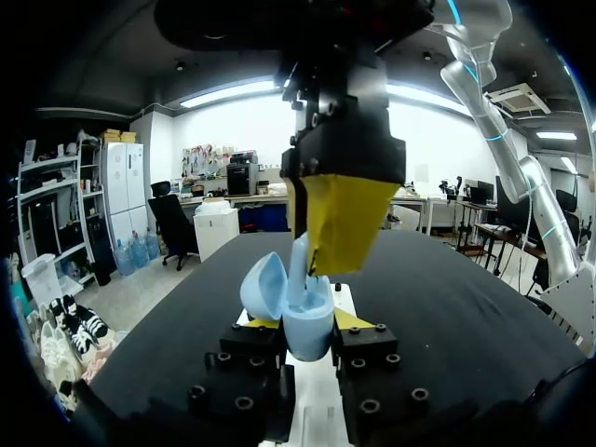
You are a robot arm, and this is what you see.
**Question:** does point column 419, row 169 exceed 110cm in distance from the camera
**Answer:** yes

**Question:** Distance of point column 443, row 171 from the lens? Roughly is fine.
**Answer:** roughly 270cm

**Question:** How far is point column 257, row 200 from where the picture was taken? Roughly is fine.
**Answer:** roughly 250cm

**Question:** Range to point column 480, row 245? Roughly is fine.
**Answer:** roughly 242cm

